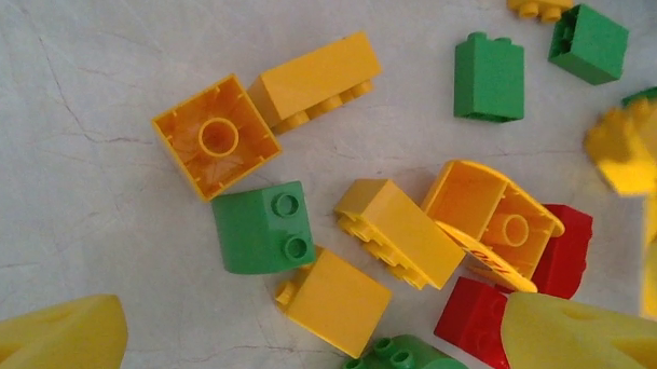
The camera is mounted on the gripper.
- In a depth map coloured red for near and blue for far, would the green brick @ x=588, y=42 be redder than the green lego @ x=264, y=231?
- no
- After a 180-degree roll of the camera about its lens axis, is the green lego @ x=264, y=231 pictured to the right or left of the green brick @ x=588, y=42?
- right
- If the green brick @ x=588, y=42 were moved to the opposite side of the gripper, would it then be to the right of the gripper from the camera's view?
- no
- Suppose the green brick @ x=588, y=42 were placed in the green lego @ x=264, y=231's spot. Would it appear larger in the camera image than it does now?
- yes
